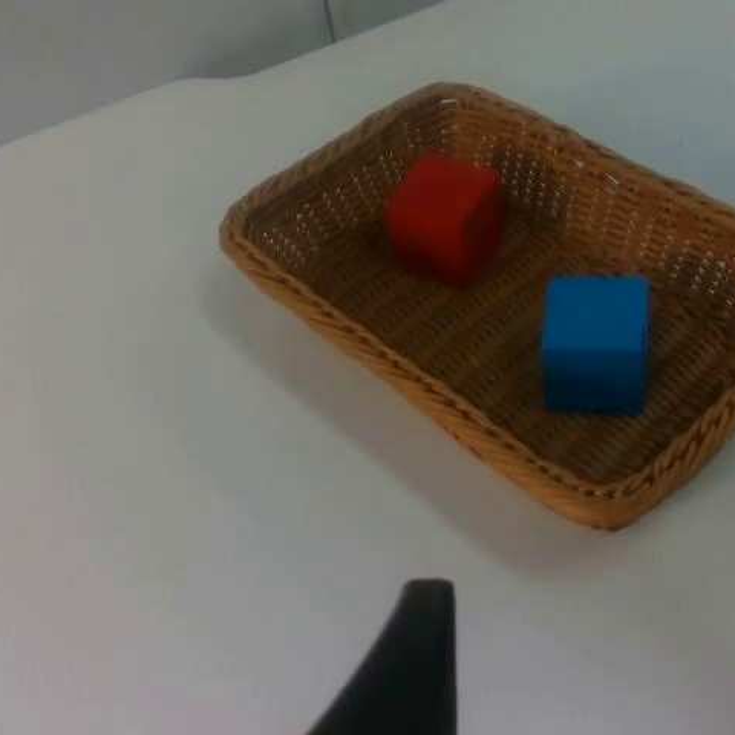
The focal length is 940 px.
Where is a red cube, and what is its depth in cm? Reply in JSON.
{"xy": [444, 213], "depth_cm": 51.6}
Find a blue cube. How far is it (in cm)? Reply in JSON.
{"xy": [597, 314], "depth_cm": 45.7}
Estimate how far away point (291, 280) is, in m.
0.487
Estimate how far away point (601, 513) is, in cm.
39.0
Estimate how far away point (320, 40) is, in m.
0.775
